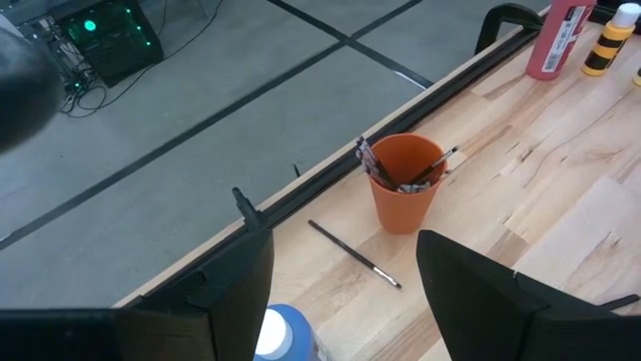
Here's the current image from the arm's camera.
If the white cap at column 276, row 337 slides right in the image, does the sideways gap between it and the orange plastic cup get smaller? Yes.
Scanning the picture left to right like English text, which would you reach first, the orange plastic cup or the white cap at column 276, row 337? The white cap.
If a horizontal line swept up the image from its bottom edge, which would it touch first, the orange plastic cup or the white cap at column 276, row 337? The white cap.
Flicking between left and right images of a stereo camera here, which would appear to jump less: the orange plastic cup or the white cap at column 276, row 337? The orange plastic cup.
